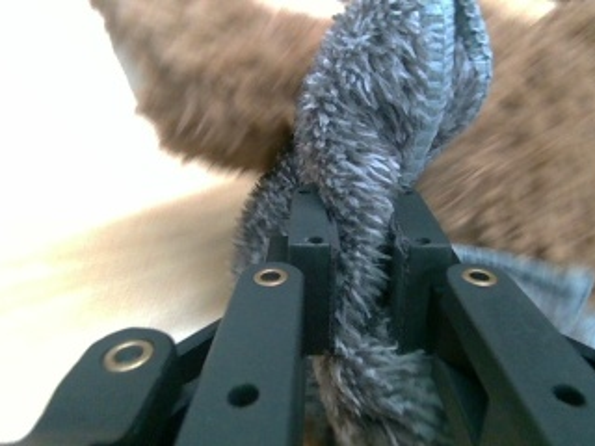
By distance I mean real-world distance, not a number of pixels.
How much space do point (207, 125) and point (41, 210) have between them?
0.432 ft

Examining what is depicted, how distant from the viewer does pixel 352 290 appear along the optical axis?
88mm

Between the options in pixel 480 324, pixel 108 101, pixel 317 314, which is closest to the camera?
pixel 480 324

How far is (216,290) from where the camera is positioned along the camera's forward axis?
0.196 m

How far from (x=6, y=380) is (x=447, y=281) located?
177 millimetres

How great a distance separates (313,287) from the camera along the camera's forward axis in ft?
0.277

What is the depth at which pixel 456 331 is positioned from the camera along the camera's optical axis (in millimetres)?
69

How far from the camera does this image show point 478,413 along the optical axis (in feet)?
0.208

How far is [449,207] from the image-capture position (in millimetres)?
132

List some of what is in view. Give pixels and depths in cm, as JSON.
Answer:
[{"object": "grey furry cloth", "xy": [370, 186], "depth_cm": 9.4}]

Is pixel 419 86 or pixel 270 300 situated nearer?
pixel 270 300

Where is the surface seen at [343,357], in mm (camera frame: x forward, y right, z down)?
(85, 10, 29)

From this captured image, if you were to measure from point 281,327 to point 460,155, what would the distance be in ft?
0.348

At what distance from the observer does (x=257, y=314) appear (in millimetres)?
67

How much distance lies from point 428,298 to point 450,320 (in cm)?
1.2

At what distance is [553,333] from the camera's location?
0.058m

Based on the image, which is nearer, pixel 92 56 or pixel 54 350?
pixel 54 350

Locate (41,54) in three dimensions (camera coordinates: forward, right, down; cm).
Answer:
(28.6, -17.3, -11.4)
